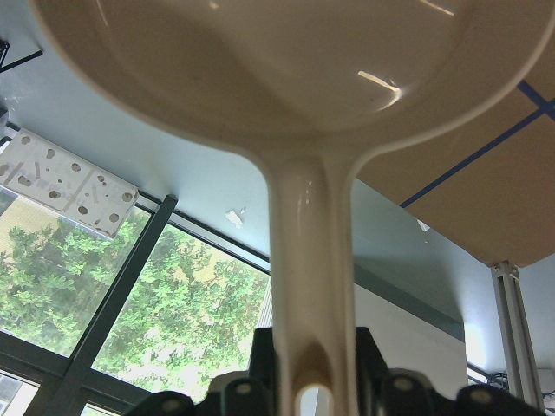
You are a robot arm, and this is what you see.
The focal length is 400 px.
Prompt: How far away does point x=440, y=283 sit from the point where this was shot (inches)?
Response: The depth is 81.5 inches.

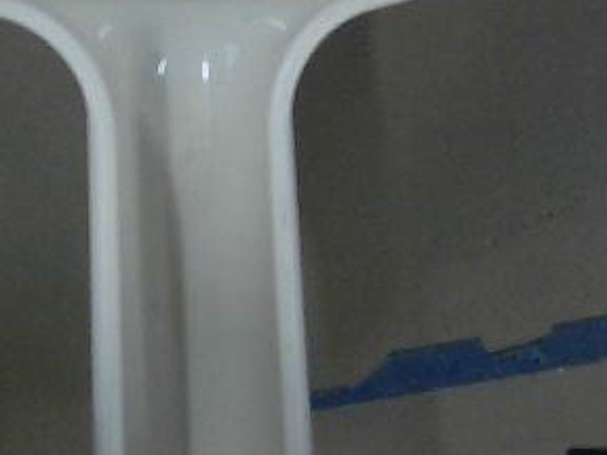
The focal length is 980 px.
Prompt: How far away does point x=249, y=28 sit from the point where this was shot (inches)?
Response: The depth is 5.5 inches.

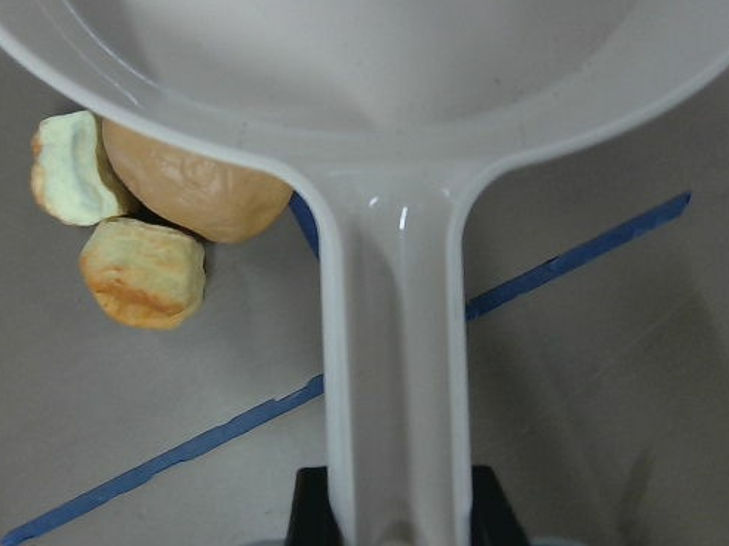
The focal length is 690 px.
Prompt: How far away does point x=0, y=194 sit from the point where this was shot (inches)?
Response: The depth is 13.8 inches.

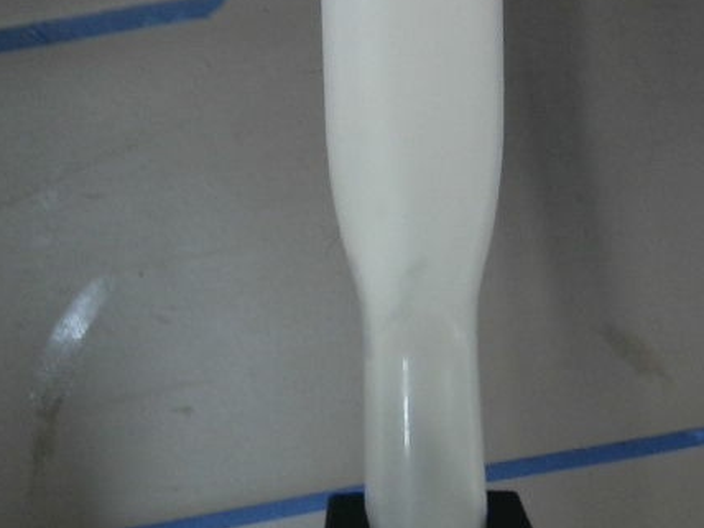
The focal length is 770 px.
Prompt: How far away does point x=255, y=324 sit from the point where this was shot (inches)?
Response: The depth is 13.9 inches.

